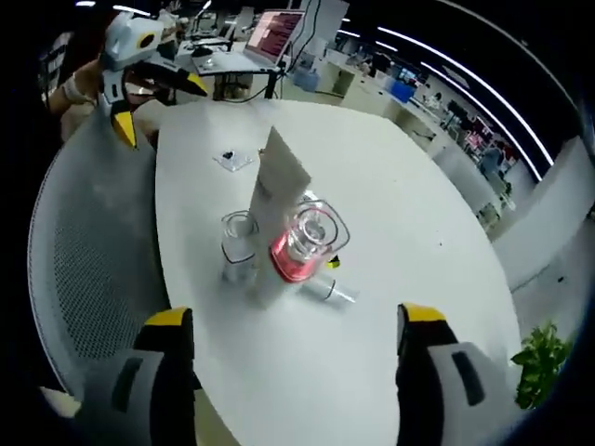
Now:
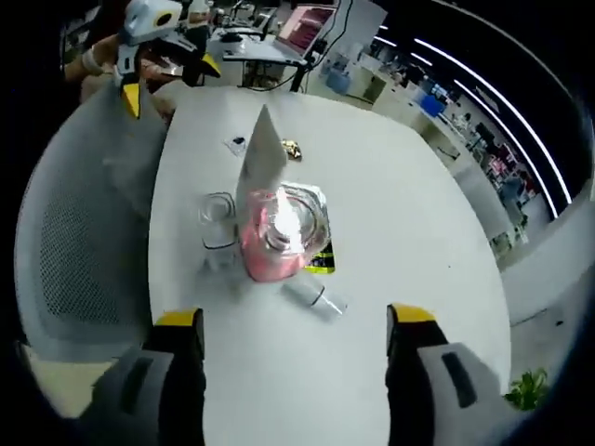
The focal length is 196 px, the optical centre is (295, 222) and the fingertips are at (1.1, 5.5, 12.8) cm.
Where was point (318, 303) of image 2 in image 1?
[331, 296]
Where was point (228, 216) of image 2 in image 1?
[252, 232]
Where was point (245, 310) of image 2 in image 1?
[269, 314]
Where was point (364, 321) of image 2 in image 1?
[374, 306]
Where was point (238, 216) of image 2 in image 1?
[262, 230]
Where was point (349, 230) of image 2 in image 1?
[351, 228]
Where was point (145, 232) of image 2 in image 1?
[154, 255]
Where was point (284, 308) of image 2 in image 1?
[302, 305]
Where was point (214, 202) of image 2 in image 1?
[236, 220]
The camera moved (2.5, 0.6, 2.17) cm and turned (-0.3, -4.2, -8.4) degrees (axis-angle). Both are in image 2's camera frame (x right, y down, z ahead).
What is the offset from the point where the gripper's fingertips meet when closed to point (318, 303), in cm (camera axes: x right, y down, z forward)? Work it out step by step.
Match in image 1: (331, 296)
Lens distortion: small
Corrected for the turn = (331, 296) rotated by (0.3, 4.2, 8.4) degrees = (335, 301)
Disparity in x = 335 − 318 = 17 px
Pixels from centre = 335 − 295 = 40 px
Depth = (focal length × move right − pixels from centre × move ahead) ÷ disparity = (196 × 2.5 − 40 × 2.17) ÷ 17 = (490 − 86.8) ÷ 17 = 403.2 ÷ 17 = 23.7 cm
Right of the camera ≈ 3.0 cm
Down from the camera ≈ 10.5 cm
Offset = (right, down, depth) − fingertips = (3.0, 10.5, 23.7) − (1.1, 5.5, 12.8) = (1.9, 5.0, 10.9) cm
Between the fingers? no
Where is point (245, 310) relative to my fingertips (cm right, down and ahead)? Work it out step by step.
Match in image 1: (269, 314)
Lens distortion: small
Corrected for the turn = (269, 314) rotated by (0.3, 4.2, 8.4) degrees = (271, 308)
Disparity in x = 271 − 245 = 26 px
Pixels from centre = 271 − 295 = -24 px
Depth = (focal length × move right − pixels from centre × move ahead) ÷ disparity = (196 × 2.5 − (-24) × 2.17) ÷ 26 = (490 − (-52.08)) ÷ 26 = 542.08 ÷ 26 = 20.8 cm
Right of the camera ≈ -5.8 cm
Down from the camera ≈ 10.4 cm
Offset = (right, down, depth) − fingertips = (-5.8, 10.4, 20.8) − (1.1, 5.5, 12.8) = (-6.9, 4.9, 8.0) cm
Between the fingers? no
